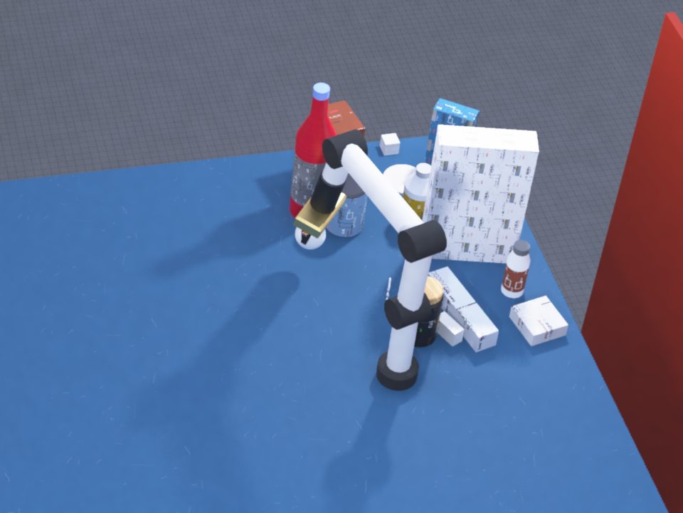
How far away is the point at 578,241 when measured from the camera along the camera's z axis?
4777mm

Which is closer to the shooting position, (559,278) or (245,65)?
(559,278)

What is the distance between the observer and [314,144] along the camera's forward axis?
10.840 feet

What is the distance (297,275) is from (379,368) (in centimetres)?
29.1

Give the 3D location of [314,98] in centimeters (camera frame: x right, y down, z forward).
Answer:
(-4.9, -28.8, 326.1)

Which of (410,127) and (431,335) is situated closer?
(431,335)

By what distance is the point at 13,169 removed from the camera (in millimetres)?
4781

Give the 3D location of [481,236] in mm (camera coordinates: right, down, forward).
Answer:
(262, -38, 3354)

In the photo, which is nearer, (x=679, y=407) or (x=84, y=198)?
(x=84, y=198)

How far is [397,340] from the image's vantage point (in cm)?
308.0

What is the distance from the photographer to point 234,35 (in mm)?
5287

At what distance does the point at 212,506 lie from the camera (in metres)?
2.93

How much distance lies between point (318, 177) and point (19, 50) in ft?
6.70

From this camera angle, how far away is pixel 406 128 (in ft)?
16.57

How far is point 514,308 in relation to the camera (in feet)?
10.76

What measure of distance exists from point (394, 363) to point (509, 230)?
395mm

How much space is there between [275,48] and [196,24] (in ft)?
0.83
